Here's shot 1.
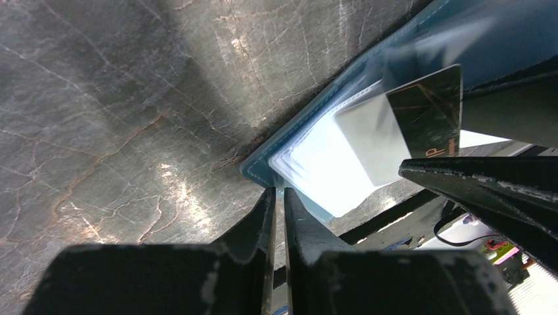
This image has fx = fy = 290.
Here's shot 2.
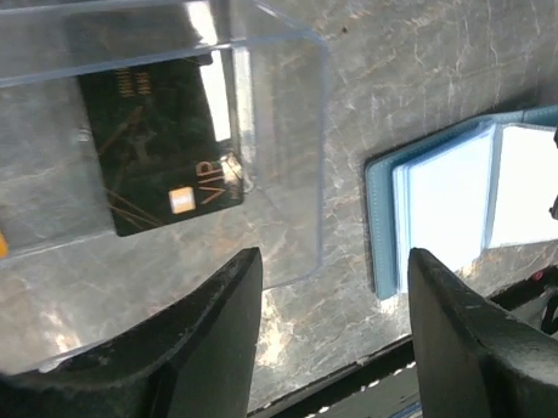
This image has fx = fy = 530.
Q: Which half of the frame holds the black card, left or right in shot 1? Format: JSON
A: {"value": "right"}
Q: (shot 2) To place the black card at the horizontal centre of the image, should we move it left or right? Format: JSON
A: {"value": "right"}
